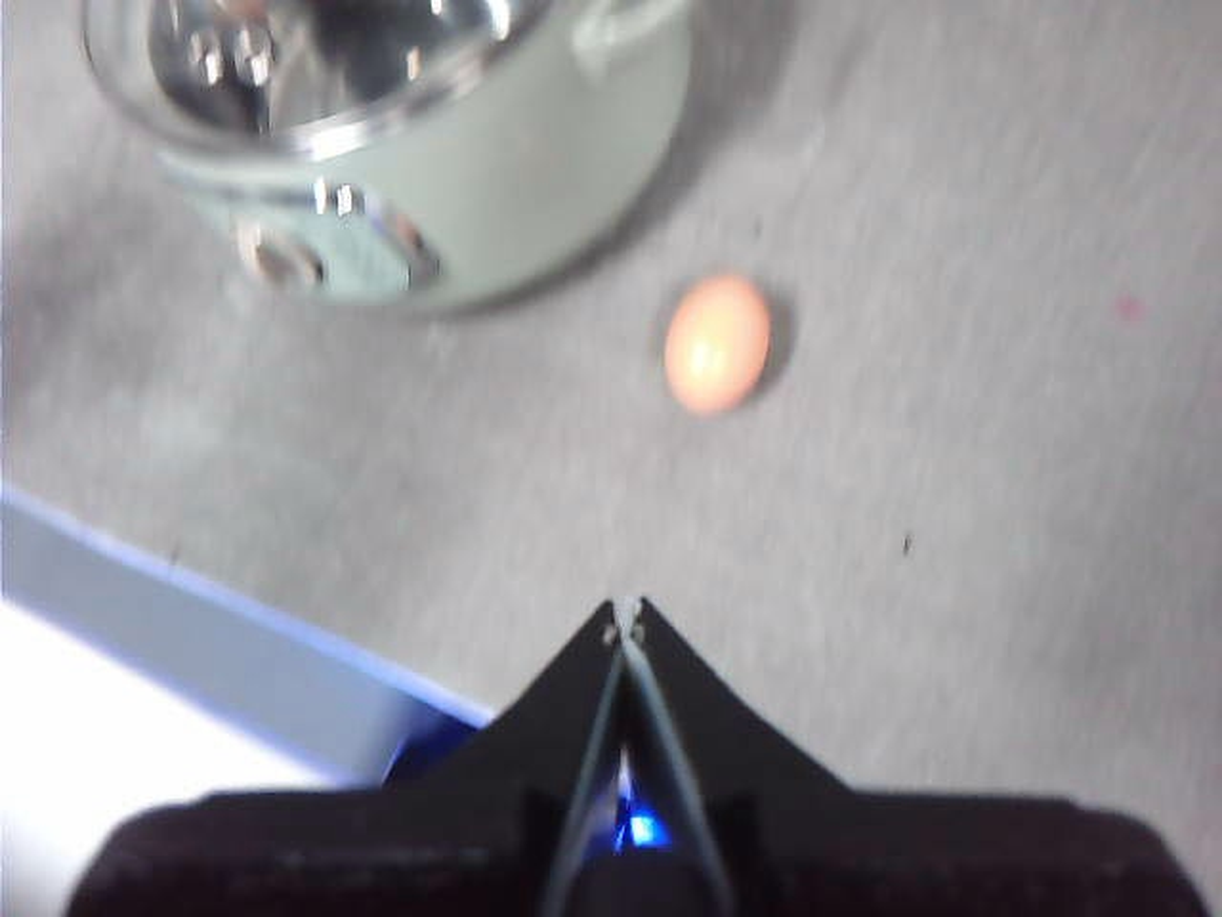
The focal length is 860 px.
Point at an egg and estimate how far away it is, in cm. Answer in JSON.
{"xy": [716, 344], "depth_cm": 34.9}
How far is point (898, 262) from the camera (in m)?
0.379
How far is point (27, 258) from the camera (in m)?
0.525
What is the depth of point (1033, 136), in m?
0.381
